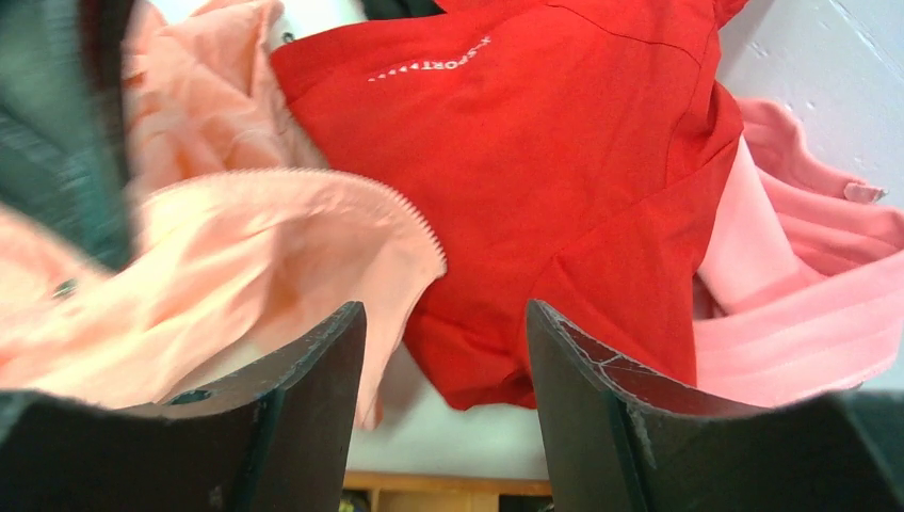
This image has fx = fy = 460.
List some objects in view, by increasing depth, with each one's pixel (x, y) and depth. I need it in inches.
1. red cloth: [576, 157], 10.6 in
2. peach fabric garment: [806, 273], 12.0 in

